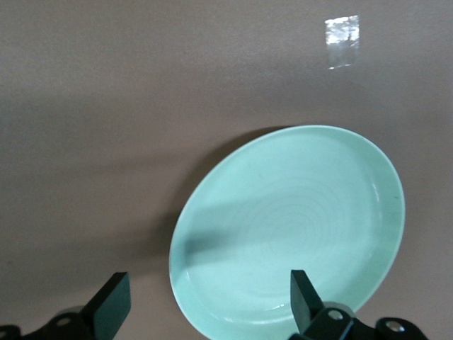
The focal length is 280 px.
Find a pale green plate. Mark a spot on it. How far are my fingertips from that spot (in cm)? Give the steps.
Where the fingertips would meet: pixel (211, 276), depth ≈ 16.4 cm
Pale green plate: pixel (307, 197), depth ≈ 20.8 cm
Ahead = object depth - fingertip depth = 20.8 - 16.4 = 4.4 cm
Right of the fingertips ≈ 7.0 cm
Down from the fingertips ≈ -4.3 cm
Distance = sqrt(ahead^2 + right^2 + down^2) = sqrt(4.4^2 + 7.0^2 + (-4.3)^2) = 9.3 cm
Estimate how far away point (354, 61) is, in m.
0.185
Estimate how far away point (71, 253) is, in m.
0.177
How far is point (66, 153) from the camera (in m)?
0.158
